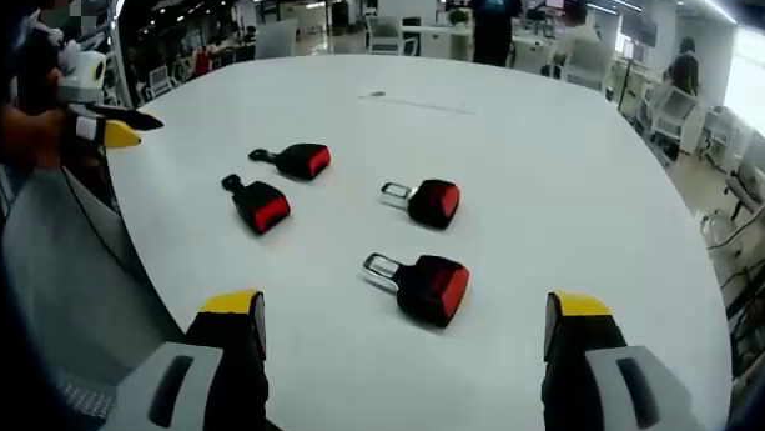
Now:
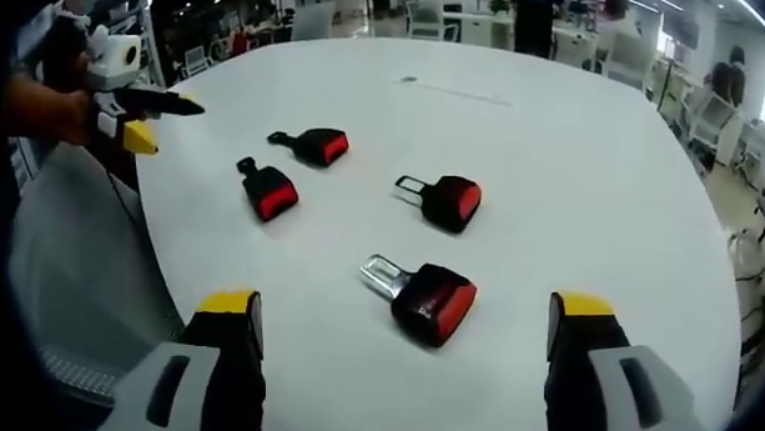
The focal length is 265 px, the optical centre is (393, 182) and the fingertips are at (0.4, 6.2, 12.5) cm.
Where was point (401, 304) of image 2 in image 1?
[405, 293]
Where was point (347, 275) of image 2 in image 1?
[349, 275]
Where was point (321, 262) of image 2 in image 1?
[321, 266]
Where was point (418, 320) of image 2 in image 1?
[423, 305]
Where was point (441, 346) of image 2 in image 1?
[446, 326]
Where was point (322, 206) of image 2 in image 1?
[313, 216]
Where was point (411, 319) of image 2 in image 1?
[416, 305]
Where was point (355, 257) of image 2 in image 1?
[353, 259]
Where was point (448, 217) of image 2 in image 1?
[433, 216]
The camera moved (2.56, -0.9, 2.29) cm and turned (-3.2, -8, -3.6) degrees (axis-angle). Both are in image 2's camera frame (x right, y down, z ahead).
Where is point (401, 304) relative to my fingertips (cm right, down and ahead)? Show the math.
In image 1: (405, 293)
Lens distortion: small
Without the rotation = (405, 293) rotated by (3.2, 8, 3.6) degrees = (435, 279)
Shift in x = 435 − 401 = 34 px
Pixels from centre = 435 − 393 = 42 px
Depth = (focal length × move right − pixels from centre × move ahead) / shift = (265 × 2.56 − 42 × 2.29) / 34 = (678.4 − 96.18) / 34 = 582.22 / 34 = 17.1 cm
Right of the camera ≈ 0.6 cm
Down from the camera ≈ 8.5 cm
Offset = (right, down, depth) − fingertips = (0.6, 8.5, 17.1) − (0.4, 6.2, 12.5) = (0.2, 2.3, 4.6) cm
Would closing now pinch that exact spot? no
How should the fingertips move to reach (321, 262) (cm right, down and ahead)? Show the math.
In image 1: (321, 266)
Lens distortion: small
Without the rotation = (321, 266) rotated by (3.2, 8, 3.6) degrees = (356, 245)
Shift in x = 356 − 321 = 35 px
Pixels from centre = 356 − 393 = -37 px
Depth = (focal length × move right − pixels from centre × move ahead) / shift = (265 × 2.56 − (-37) × 2.29) / 35 = (678.4 − (-84.73)) / 35 = 763.13 / 35 = 21.8 cm
Right of the camera ≈ -6.3 cm
Down from the camera ≈ 7.0 cm
Offset = (right, down, depth) − fingertips = (-6.3, 7.0, 21.8) − (0.4, 6.2, 12.5) = (-6.7, 0.8, 9.3) cm
Would closing now pinch that exact spot? no
